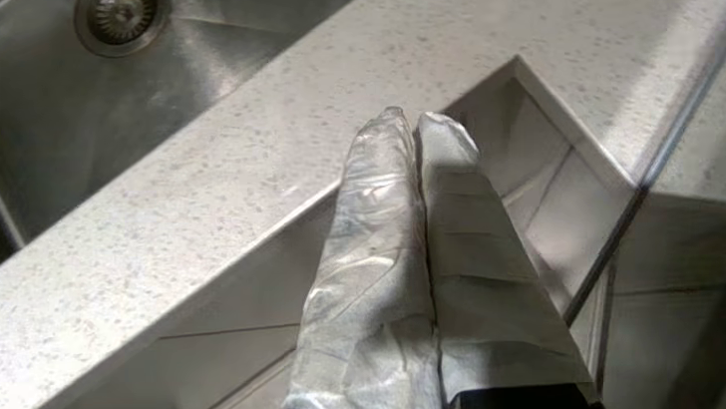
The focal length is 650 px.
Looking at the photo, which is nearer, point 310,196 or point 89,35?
point 310,196

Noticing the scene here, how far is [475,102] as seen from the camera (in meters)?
0.429

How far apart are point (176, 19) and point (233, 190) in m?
0.380

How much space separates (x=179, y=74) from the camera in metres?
0.712

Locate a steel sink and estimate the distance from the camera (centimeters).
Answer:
[39, 67], 76.2 centimeters

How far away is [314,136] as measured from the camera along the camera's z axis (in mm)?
425

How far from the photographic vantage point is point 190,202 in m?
0.429

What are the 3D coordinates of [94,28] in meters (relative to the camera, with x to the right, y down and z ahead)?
(-0.317, -0.208, 0.750)

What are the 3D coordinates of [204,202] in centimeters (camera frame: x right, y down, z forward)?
(-10.4, -0.2, 42.7)

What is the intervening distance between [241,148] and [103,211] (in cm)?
10.7

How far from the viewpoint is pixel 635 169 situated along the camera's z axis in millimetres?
376

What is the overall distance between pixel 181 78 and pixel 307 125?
0.339 metres

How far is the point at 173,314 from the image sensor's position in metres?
0.429

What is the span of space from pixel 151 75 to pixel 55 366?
0.387 meters

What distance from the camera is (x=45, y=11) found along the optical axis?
77.1 centimetres

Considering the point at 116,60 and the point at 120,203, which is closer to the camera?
the point at 120,203

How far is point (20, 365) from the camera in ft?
1.426

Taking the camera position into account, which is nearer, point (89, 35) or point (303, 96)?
point (303, 96)
